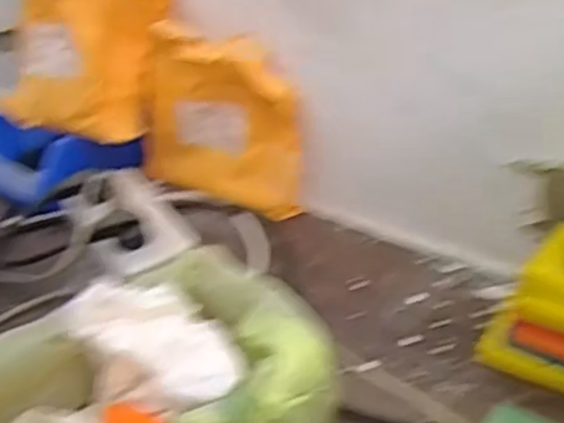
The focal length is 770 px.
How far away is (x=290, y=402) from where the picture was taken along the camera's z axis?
44.0cm

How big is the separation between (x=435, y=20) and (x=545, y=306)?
0.723ft

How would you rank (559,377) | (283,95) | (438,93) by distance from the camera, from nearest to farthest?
(559,377) < (438,93) < (283,95)

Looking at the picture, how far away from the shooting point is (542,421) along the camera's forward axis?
529 millimetres

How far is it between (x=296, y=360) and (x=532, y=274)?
7.65 inches

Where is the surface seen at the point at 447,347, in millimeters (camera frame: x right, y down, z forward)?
(126, 104, 589)

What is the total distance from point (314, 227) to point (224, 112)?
138 millimetres

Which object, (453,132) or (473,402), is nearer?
(473,402)

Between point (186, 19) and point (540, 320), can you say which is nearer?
point (540, 320)

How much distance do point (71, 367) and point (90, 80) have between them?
1.060 feet

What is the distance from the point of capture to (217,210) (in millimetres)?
762

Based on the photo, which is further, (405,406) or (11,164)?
(11,164)

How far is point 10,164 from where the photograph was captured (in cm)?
78.5

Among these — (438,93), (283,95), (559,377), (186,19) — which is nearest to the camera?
(559,377)

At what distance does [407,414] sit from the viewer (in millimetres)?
538

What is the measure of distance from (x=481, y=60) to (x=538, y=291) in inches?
6.69

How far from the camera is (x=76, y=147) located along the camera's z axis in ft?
2.465

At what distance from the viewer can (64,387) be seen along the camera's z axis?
48.4 cm

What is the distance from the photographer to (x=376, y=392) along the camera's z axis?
0.550 metres

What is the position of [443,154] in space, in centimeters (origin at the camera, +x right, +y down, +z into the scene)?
(13.1, -4.6, 62.2)

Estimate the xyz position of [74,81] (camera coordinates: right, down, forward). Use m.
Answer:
(-0.196, -0.122, 0.715)

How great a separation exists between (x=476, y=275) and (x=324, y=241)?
0.140m

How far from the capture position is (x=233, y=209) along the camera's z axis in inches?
30.10
